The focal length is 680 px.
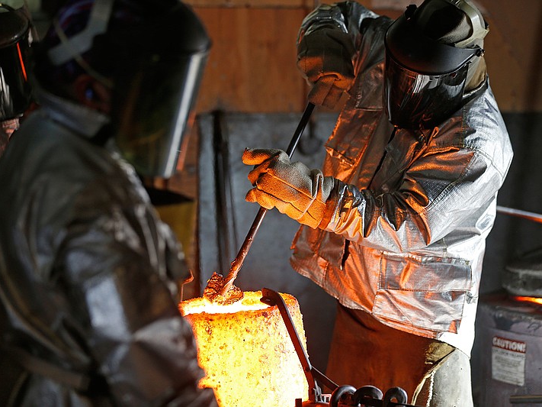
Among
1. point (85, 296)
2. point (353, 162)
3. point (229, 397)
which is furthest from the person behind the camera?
point (353, 162)

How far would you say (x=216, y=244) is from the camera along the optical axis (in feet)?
13.5

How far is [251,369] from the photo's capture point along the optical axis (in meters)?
2.08

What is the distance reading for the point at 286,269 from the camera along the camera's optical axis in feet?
14.0

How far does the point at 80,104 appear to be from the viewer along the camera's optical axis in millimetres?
1324

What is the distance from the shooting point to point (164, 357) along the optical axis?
1.29 meters

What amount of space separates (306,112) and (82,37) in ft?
4.67

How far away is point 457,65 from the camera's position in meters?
2.19

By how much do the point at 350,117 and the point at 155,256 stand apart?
4.98 feet

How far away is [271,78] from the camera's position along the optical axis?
4.05 meters

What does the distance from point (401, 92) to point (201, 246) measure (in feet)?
6.89

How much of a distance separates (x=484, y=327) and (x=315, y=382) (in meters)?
1.32

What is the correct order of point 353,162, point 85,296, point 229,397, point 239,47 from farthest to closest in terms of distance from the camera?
point 239,47
point 353,162
point 229,397
point 85,296

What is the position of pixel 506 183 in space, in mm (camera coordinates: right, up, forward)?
(1558, 131, 4504)

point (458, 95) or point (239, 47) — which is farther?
point (239, 47)

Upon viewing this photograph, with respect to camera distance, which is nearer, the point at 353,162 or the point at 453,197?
the point at 453,197

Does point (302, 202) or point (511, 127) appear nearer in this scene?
point (302, 202)

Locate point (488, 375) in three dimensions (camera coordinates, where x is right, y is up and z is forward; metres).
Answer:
(0.98, -0.78, 3.08)

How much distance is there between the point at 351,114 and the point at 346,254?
56 cm

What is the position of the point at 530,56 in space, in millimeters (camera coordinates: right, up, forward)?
(1672, 946, 4380)

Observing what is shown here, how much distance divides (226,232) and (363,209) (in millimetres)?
1966

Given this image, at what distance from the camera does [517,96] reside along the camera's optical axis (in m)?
4.43

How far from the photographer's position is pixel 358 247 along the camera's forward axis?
2.48 meters
